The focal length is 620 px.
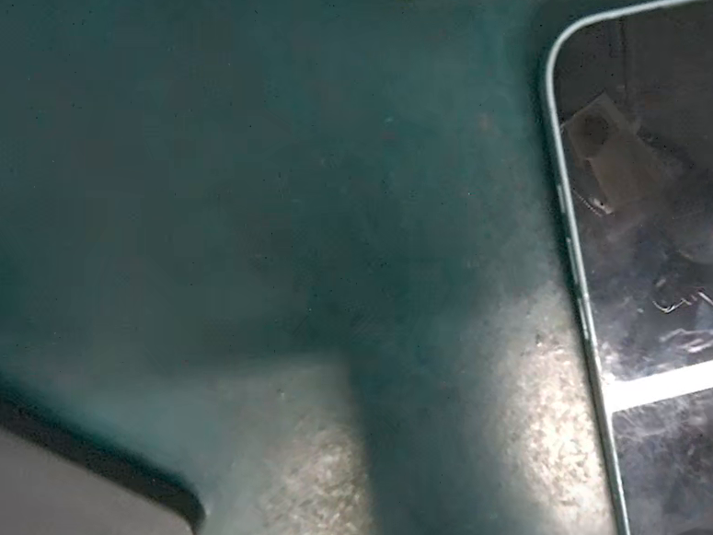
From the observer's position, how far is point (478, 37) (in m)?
0.139

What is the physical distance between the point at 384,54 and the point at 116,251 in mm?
68

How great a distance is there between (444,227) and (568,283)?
33 mm

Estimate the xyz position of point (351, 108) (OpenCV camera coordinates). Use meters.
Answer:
(0.001, -0.031, 0.143)

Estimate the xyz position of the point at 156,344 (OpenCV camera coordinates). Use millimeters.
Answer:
(-40, 17, 154)

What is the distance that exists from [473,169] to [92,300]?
85 mm

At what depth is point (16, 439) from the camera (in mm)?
150

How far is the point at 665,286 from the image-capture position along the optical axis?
0.456ft

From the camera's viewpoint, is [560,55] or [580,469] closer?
[560,55]

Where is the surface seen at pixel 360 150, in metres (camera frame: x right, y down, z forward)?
(0.003, -0.023, 0.145)

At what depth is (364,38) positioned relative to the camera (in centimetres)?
14.1

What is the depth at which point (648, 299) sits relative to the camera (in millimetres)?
140

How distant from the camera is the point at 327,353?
0.153 metres

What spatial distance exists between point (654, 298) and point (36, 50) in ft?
0.443

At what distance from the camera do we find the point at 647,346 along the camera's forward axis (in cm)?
14.2

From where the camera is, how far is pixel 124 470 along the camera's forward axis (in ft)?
0.513

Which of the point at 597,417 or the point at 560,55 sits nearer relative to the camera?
the point at 560,55

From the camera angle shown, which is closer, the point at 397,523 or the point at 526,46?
the point at 526,46

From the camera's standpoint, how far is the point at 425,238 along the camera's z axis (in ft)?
0.483

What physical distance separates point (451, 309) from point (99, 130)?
7.7 cm

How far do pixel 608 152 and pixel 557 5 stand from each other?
0.031m
